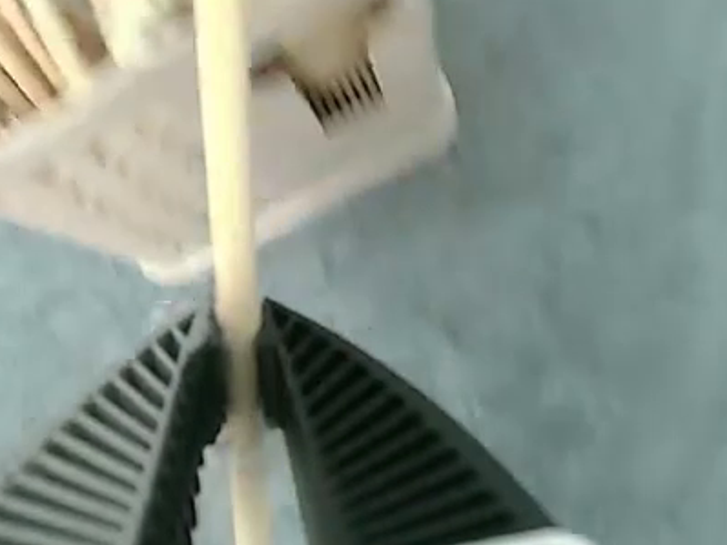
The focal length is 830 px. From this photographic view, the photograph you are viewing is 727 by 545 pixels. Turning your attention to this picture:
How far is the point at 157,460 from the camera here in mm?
95

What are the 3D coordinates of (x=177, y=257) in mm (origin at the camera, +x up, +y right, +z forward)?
(5, -63, 276)

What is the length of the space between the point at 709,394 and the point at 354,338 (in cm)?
11.4

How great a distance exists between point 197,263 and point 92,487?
0.648 ft

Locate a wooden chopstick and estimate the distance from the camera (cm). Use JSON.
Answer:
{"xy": [215, 50], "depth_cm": 10.2}

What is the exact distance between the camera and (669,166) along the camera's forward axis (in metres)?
0.280

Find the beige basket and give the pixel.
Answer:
(90,170)

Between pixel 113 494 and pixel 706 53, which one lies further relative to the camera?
pixel 706 53

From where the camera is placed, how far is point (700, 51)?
10.98 inches

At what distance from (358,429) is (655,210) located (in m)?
0.208

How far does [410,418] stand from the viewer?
100mm

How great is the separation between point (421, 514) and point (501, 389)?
19.8 centimetres

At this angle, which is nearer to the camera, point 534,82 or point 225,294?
point 225,294

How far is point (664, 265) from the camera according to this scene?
0.280m

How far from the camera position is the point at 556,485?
11.00 inches

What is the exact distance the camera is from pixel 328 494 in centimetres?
9.1

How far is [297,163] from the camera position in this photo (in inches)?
10.25

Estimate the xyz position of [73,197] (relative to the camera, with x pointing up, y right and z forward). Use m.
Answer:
(0.018, -0.072, 0.199)
